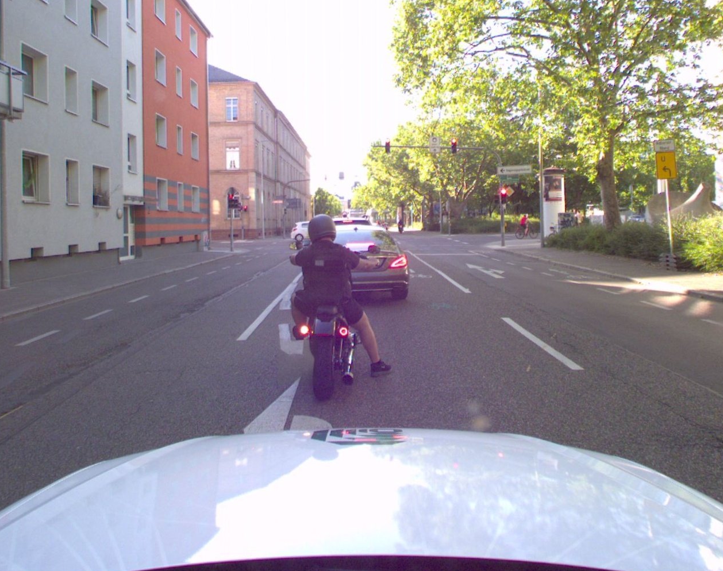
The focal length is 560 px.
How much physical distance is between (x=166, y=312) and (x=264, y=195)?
4468 cm

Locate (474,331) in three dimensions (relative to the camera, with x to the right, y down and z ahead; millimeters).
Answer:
(1516, 578, 7695)

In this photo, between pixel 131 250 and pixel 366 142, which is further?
pixel 366 142

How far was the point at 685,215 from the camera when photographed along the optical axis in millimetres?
17347

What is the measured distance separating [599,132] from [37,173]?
60.0ft

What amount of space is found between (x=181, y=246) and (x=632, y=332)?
23243mm

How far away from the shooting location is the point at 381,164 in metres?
76.3

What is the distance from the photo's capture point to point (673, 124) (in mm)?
20661

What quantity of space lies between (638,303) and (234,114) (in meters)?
43.1

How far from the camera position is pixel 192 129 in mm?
28057

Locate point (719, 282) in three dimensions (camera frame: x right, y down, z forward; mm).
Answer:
(7649, -127, 12204)

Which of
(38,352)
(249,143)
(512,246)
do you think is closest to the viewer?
(38,352)

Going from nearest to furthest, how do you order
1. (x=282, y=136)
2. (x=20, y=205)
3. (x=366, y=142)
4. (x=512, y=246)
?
(x=20, y=205) < (x=512, y=246) < (x=282, y=136) < (x=366, y=142)

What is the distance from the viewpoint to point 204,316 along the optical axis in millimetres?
9444

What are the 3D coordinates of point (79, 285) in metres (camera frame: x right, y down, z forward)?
(-7.19, -0.04, 14.12)

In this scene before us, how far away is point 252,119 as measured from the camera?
47.1m

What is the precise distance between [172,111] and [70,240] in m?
10.8

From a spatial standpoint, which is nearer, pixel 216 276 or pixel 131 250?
pixel 216 276

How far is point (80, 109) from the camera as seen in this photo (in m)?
16.5

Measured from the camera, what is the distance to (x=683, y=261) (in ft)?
48.3

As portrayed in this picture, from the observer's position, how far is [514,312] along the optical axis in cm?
906

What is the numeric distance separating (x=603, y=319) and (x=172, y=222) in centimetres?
2096

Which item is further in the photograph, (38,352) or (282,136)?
(282,136)
